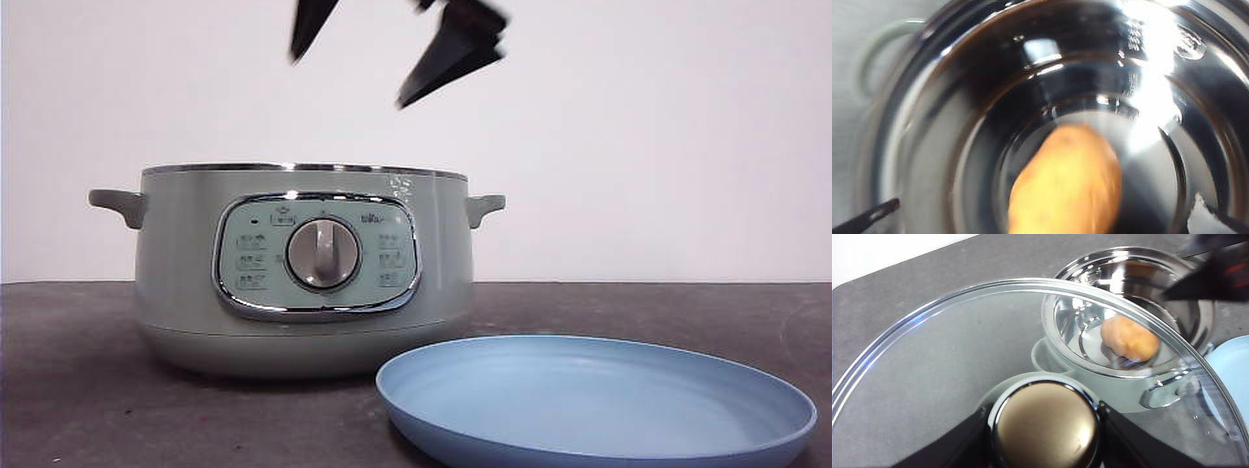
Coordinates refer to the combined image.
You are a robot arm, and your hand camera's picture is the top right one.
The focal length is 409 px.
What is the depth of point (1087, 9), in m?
0.242
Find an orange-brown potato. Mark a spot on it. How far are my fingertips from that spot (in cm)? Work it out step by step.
Where the fingertips would meet: pixel (1047, 210), depth ≈ 13.4 cm
Orange-brown potato: pixel (1063, 200), depth ≈ 22.5 cm
Ahead = object depth − fingertip depth = 22.5 − 13.4 = 9.1 cm
Right of the fingertips ≈ 0.9 cm
Down from the fingertips ≈ 1.3 cm
Total distance = √(ahead² + right² + down²) = √(9.1² + 0.9² + 1.3²) = 9.2 cm
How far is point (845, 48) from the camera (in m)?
0.428
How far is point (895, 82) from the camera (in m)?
0.224
